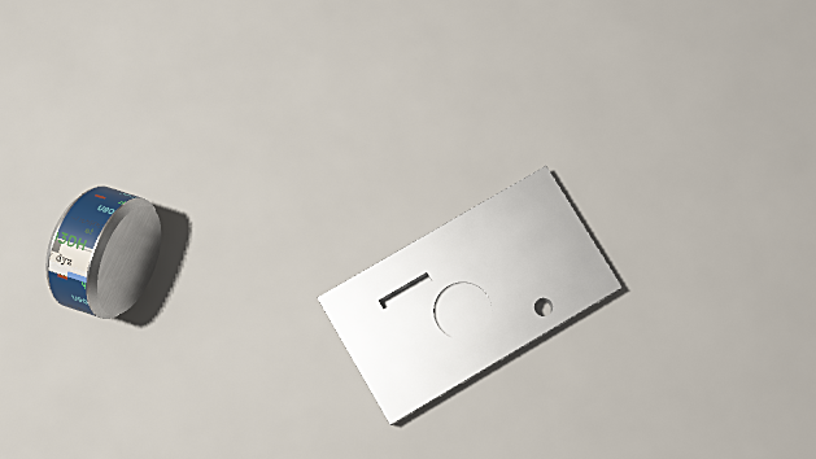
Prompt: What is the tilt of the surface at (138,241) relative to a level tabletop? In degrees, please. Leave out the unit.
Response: 90

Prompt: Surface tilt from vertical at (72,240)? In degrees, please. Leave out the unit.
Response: 88

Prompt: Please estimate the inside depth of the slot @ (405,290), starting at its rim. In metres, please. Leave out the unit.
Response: 0.01

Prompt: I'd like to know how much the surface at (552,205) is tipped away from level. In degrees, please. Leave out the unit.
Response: 0

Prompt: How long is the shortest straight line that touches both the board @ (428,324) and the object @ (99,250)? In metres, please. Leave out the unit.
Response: 0.12

